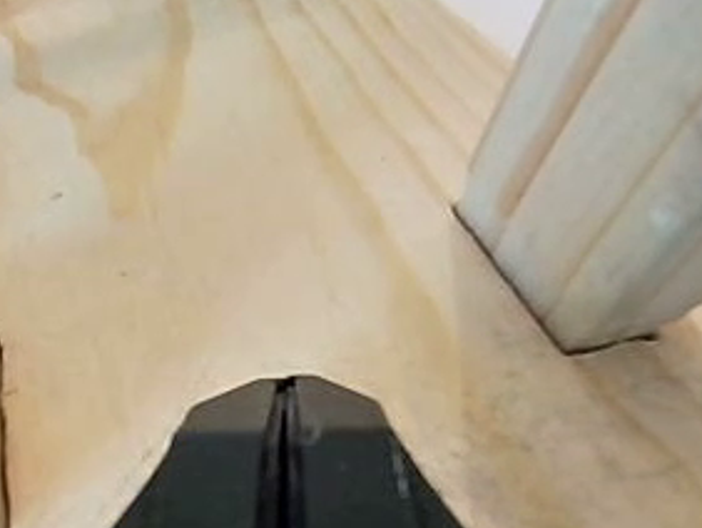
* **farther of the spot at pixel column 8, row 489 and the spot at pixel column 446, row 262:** the spot at pixel column 446, row 262
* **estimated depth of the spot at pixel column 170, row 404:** 11cm
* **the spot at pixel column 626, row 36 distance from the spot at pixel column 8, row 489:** 10cm
